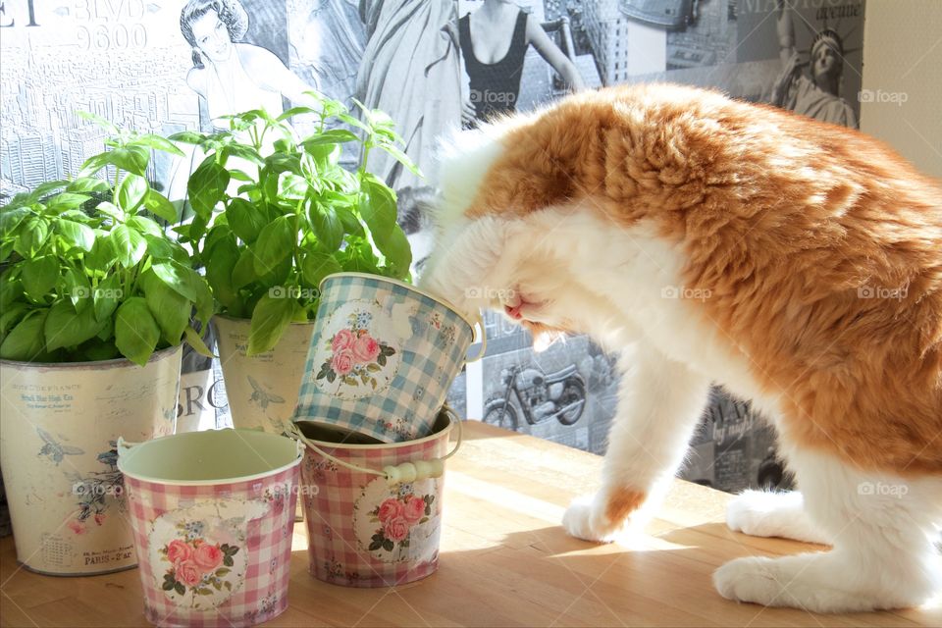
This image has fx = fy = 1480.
- width of the pink gingham bucket at pixel [374, 504] in m? Number only.
= 0.093
- How wide does the basil plant at pixel [290, 212] measure in m? Number only.
= 0.188
- Looking at the blue gingham bucket at pixel [381, 357], how wide is it in m? Number only.
= 0.107
